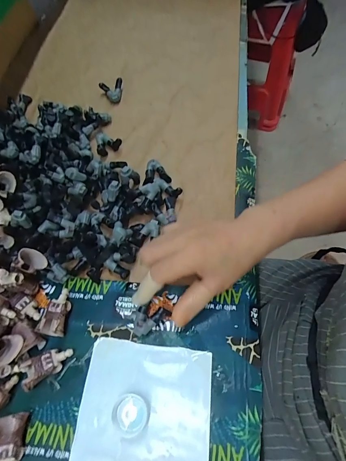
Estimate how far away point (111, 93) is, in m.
0.465
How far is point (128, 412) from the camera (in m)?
0.254
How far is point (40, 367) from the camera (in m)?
0.272
